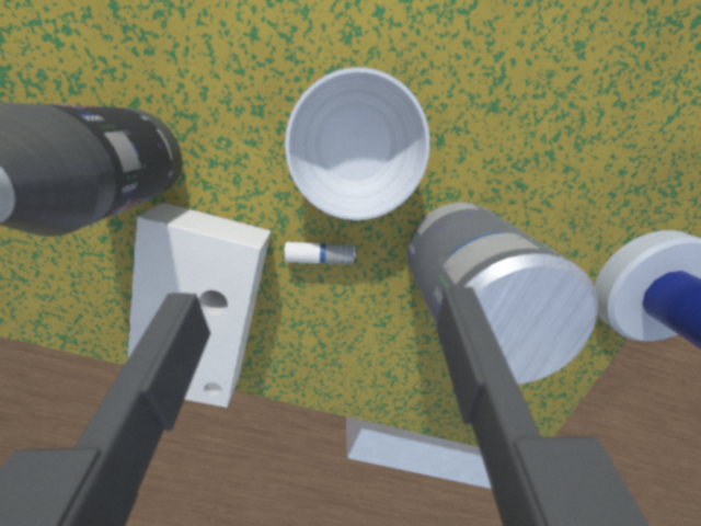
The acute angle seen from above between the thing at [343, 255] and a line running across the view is 3°.
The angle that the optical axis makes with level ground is 67°.
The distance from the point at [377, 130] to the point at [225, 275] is 139 mm.
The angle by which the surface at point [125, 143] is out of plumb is 0°.
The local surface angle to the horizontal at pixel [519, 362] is 0°.
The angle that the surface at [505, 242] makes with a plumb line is 0°.
